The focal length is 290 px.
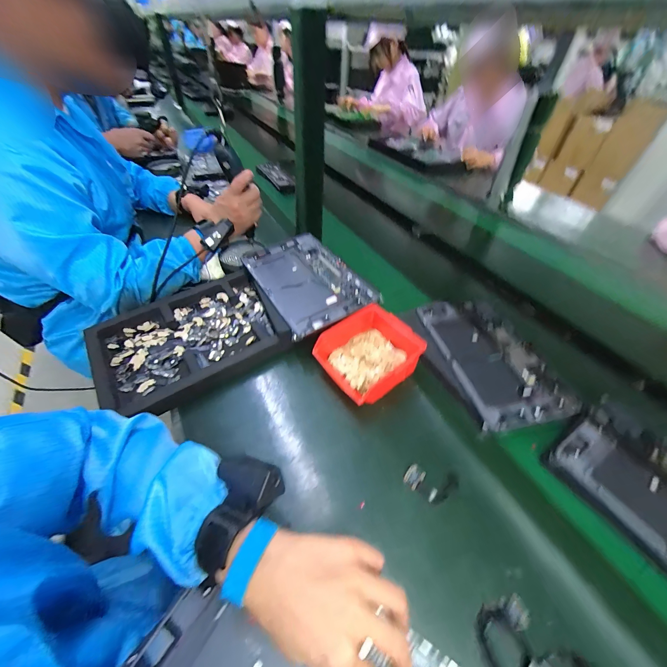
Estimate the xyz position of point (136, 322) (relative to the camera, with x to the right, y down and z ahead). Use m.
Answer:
(-0.354, -0.019, 0.513)

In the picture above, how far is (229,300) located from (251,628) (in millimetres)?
460

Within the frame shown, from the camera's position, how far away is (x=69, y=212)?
0.463m

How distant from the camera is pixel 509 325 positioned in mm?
523

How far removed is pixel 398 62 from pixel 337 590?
2077 millimetres

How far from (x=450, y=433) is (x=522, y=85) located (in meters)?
1.427

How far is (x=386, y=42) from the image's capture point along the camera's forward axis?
1.343 metres

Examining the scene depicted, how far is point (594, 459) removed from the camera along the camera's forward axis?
366mm

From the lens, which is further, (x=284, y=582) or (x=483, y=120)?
(x=483, y=120)

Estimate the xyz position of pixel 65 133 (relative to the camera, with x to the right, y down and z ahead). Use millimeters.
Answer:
(-490, -364, 520)

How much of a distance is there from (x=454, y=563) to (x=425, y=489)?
0.073 meters

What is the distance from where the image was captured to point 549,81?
2.191ft

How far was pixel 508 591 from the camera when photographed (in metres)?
0.291

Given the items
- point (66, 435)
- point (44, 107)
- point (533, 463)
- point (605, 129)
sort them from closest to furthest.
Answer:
1. point (66, 435)
2. point (533, 463)
3. point (44, 107)
4. point (605, 129)

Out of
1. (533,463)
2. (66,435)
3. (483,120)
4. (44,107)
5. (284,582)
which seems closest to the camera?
(284,582)

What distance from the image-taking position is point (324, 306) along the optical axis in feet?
1.638

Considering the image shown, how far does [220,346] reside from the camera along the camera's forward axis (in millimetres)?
490

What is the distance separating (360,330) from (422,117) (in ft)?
5.138

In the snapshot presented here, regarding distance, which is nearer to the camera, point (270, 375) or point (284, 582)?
point (284, 582)

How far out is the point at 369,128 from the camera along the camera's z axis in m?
1.605

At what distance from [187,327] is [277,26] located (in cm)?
197.2

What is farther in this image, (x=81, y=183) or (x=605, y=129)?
(x=605, y=129)

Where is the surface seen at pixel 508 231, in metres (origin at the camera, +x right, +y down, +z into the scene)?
(0.585, -0.341, 0.951)
